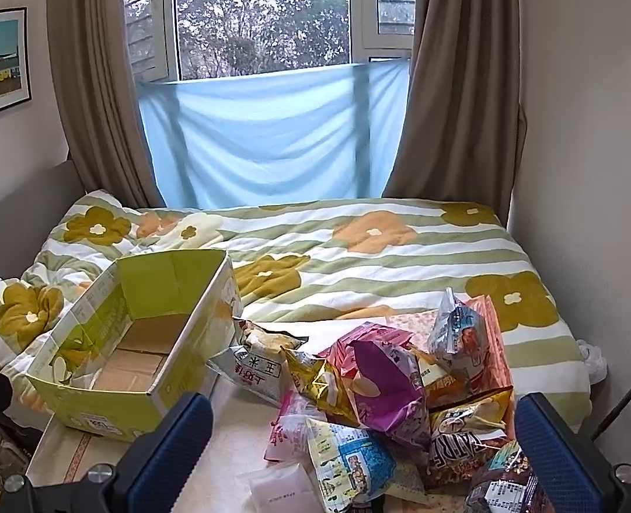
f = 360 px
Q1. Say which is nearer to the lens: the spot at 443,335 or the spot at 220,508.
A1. the spot at 220,508

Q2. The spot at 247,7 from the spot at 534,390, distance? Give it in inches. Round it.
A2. about 72 inches

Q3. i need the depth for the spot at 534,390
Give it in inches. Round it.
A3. about 24 inches

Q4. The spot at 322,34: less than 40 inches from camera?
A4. no

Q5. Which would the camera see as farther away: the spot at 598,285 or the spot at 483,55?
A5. the spot at 483,55

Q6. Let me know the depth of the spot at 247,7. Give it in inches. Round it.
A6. about 55 inches

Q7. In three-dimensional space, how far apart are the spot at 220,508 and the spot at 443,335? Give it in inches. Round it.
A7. about 14 inches

